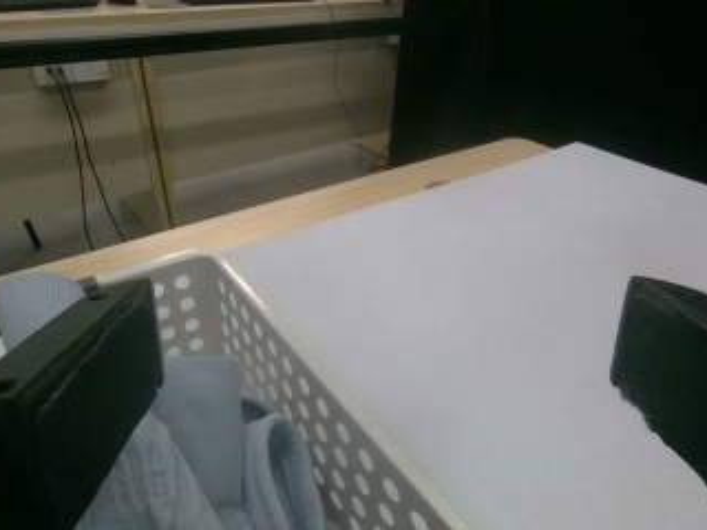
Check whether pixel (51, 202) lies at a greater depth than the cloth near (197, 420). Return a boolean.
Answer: True
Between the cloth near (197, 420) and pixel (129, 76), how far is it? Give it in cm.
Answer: roughly 135.2 centimetres
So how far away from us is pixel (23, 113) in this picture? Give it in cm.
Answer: Approximately 116.0 centimetres.
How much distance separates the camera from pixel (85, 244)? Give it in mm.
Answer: 1574 millimetres or so.
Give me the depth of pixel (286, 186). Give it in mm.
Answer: 1946 millimetres, roughly.
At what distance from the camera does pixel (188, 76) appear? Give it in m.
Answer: Approximately 1.385 metres.
